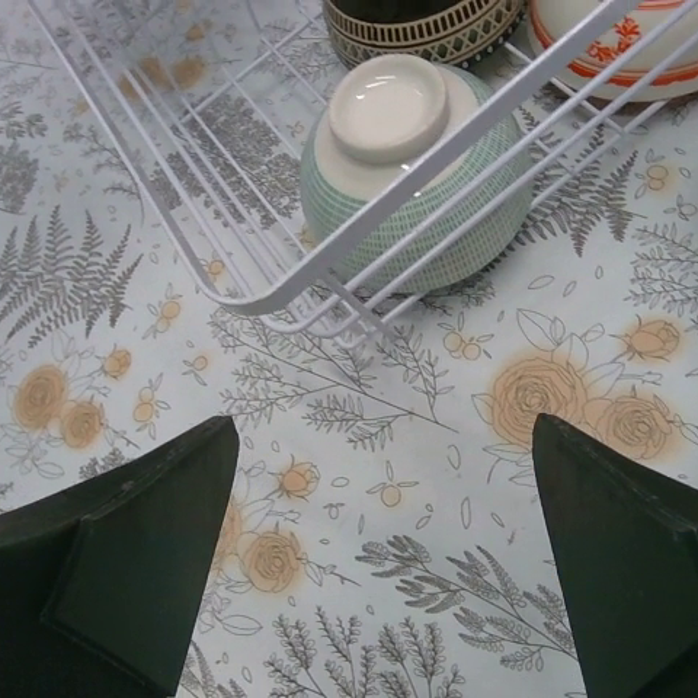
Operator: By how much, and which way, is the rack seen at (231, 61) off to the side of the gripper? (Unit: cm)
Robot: Looks like 10.7 cm to the left.
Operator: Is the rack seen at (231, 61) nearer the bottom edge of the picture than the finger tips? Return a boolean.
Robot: False.
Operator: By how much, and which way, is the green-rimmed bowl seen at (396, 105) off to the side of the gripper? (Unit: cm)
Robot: Looks like 0.4 cm to the right.
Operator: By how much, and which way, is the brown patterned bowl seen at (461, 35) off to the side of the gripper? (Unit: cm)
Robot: Looks like 3.6 cm to the right.
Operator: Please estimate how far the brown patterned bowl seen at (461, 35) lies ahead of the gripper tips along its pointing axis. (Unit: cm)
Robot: About 21.6 cm, forward only.
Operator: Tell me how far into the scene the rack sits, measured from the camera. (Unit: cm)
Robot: Looks like 38.6 cm.
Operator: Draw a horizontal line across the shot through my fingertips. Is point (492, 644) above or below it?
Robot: Point (492, 644) appears below the fingertips in the shot.
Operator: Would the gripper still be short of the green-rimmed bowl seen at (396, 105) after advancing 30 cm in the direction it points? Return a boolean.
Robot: False
